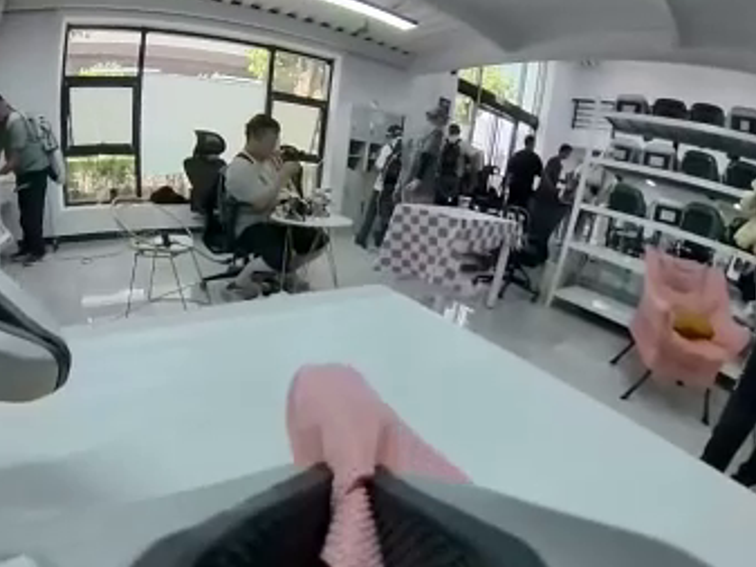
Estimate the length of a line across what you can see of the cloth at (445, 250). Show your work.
True size ~ 54.5 cm
Endpoints: (437, 286), (456, 209)
Size in pixels = sqrt((456 - 437)**2 + (286 - 209)**2) = 79 px
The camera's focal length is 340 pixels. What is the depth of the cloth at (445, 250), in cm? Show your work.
Depth = focal length * true size / size in pixels = 340 * 54.5 / 79 = 234.6 cm
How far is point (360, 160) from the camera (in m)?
4.564
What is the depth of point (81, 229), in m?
3.366
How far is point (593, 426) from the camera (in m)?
0.287
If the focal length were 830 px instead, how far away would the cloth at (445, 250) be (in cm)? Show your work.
Depth = focal length * true size / size in pixels = 830 * 54.5 / 79 = 572.6 cm
